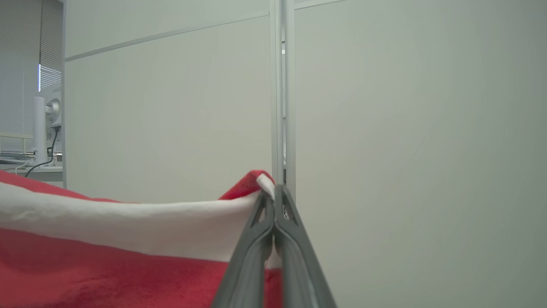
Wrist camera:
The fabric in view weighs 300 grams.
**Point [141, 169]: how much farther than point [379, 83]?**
204 mm

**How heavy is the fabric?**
The fabric weighs 300 grams.

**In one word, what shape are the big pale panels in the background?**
Rectangular

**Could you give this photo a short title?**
Gripper Holding Striped Fabric

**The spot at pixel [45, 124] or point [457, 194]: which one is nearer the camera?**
point [457, 194]

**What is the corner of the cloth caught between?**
The gripper's two jaws

